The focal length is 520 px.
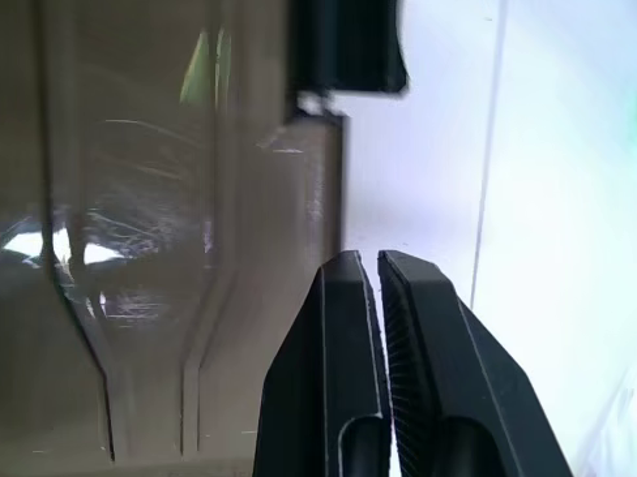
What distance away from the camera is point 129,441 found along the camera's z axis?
0.114 m

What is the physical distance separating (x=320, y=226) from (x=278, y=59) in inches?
1.62

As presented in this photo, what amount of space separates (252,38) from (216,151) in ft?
0.087

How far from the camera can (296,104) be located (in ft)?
0.402

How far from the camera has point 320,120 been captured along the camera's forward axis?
5.10 inches

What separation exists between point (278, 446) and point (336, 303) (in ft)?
0.073

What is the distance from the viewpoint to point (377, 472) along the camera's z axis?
63 millimetres

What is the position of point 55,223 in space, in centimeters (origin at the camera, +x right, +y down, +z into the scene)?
(-5.2, -0.3, 9.9)

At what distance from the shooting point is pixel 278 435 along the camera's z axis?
0.201 feet

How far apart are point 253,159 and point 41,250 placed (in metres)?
0.048

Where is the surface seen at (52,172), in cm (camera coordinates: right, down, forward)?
(-5.1, -1.3, 9.7)

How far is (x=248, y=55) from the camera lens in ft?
0.368

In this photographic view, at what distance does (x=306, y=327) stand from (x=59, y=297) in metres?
0.057

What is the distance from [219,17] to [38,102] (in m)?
0.040

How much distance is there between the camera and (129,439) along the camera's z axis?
114 mm

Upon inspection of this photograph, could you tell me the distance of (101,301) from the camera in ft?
0.333

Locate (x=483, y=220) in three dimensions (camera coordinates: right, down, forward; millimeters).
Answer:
(79, -8, 249)

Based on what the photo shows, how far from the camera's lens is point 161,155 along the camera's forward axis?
104 millimetres
